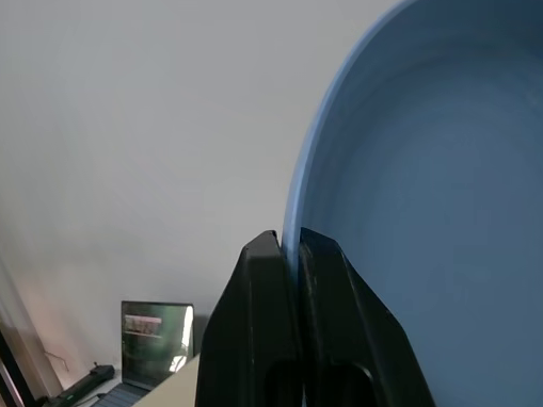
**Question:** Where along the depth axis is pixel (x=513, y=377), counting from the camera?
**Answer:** 5.9 inches

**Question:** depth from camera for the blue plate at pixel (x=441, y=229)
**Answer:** 5.5 inches

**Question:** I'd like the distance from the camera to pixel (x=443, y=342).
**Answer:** 5.4 inches

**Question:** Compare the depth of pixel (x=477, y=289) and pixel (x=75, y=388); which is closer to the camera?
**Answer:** pixel (x=477, y=289)

